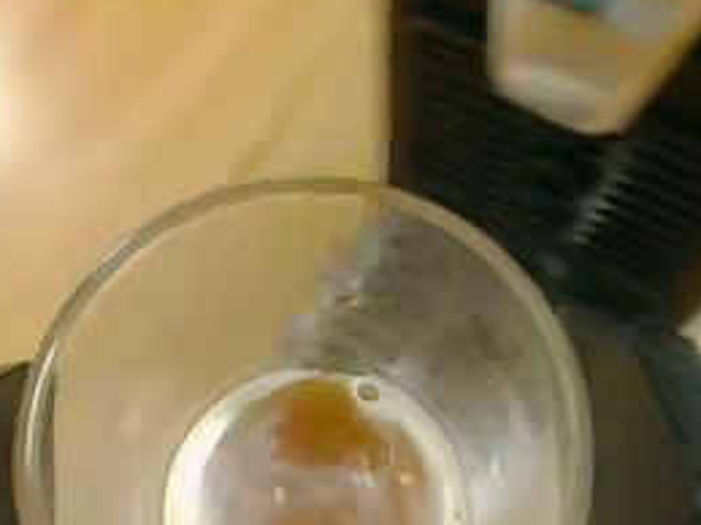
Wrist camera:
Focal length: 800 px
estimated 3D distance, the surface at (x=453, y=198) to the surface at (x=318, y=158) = 8.6 cm.
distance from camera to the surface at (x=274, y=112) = 28.5 cm.
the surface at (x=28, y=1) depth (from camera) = 30.4 cm.
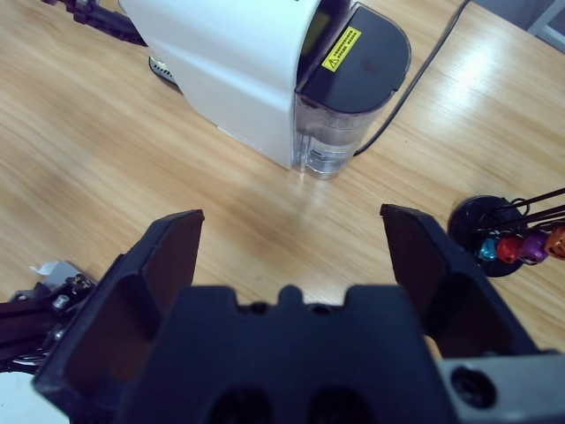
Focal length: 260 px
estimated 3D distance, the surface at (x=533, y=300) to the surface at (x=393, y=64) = 36.2 cm.
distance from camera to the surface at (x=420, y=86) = 39.9 cm.
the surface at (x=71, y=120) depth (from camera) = 39.1 cm.
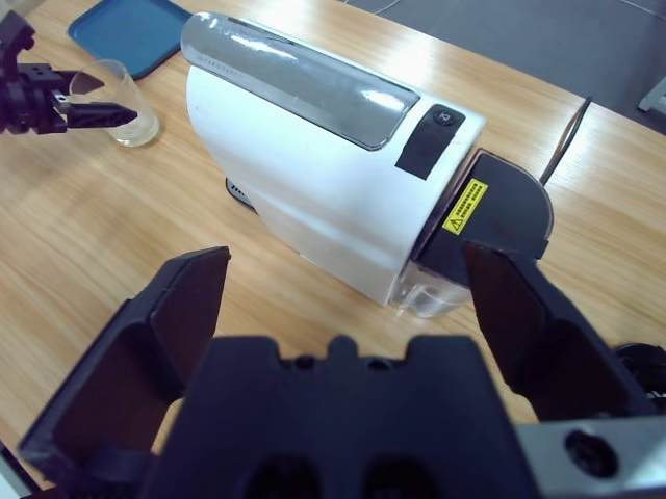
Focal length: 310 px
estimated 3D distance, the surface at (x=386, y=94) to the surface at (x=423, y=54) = 38.7 cm.
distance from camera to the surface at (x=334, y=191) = 19.9 cm.
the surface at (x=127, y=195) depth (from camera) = 43.3 cm.
